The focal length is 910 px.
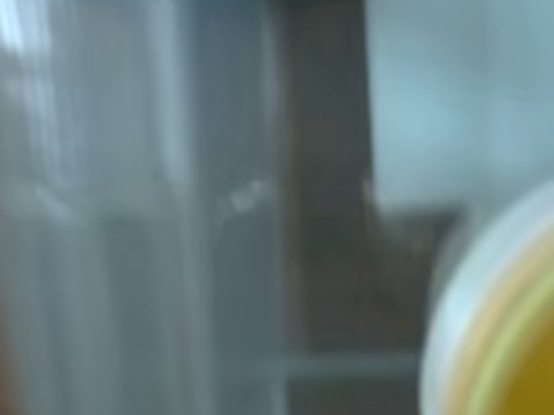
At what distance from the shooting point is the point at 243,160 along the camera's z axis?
23.4 centimetres

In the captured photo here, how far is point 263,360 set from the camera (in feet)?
0.791

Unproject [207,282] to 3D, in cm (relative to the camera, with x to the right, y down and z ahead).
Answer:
(-1.7, 2.0, 23.9)

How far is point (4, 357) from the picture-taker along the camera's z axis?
247mm

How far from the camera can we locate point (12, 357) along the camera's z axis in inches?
9.71

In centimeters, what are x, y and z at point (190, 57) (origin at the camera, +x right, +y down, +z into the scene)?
(-1.9, -3.5, 23.1)

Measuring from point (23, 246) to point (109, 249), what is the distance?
0.021 metres

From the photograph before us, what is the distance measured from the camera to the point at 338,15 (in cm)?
22.6

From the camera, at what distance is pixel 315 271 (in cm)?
23.6

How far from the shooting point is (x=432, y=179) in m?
0.230

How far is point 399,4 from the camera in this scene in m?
0.224

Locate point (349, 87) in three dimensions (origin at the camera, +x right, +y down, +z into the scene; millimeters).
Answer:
(19, -29, 229)

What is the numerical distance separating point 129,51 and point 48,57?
0.062 ft

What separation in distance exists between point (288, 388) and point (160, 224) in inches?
2.12

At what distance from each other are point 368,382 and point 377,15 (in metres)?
0.094

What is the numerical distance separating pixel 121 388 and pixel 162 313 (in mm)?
24

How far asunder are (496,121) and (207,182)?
74 mm

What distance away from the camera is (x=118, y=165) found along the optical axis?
0.237 meters
